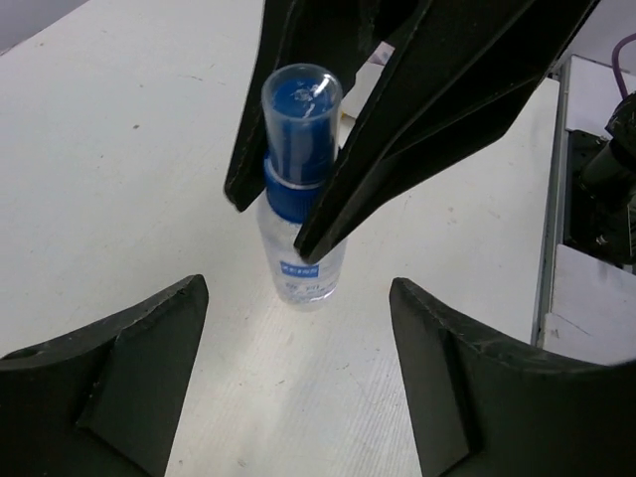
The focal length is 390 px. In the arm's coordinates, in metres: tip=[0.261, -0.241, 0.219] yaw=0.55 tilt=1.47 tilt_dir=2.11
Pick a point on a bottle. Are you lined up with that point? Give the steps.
Bottle: at (301, 98)
Going straight down, the gripper lands at: (296, 286)
Gap right in the picture ~ -0.004 m
Gap up in the picture ~ 0.003 m
Picture right, in the arm's axes = (cos(yaw), sin(yaw)) = (cos(0.55), sin(0.55)) = (0.853, 0.523)
Picture up, in the arm's axes = (-sin(yaw), cos(yaw)) = (-0.523, 0.853)
Move = gap right * picture right + gap up * picture up = -0.004 * (0.853, 0.523) + 0.003 * (-0.523, 0.853) = (-0.005, 0.000) m
Target = tip + move = (0.261, -0.241) + (-0.005, 0.000) = (0.256, -0.241) m
Length of the move = sqrt((-0.005)**2 + 0.000**2) = 0.005 m
Lined up (within 0.02 m)? 0.005 < 0.02, so yes
